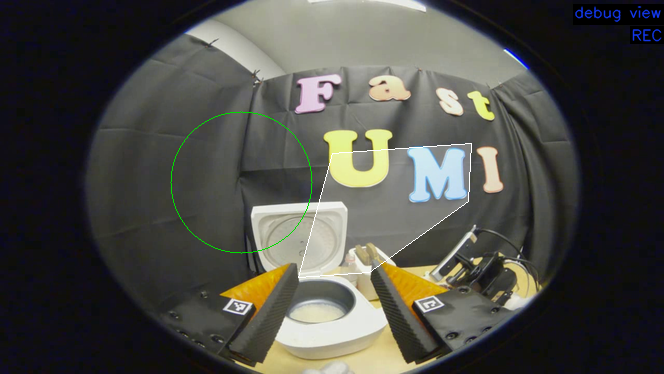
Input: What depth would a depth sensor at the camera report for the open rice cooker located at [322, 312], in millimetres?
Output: 383
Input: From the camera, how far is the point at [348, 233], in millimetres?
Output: 858
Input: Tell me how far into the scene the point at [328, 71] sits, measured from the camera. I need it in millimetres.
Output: 924
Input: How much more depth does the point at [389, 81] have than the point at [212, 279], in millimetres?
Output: 266
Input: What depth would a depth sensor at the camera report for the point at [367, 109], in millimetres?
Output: 859
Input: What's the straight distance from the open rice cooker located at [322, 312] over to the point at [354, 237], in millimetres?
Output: 514
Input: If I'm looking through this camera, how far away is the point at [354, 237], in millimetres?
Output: 854
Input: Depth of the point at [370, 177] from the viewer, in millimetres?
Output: 835
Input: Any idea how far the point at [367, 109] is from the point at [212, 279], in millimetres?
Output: 1382
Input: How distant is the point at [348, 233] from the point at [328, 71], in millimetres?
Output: 1250
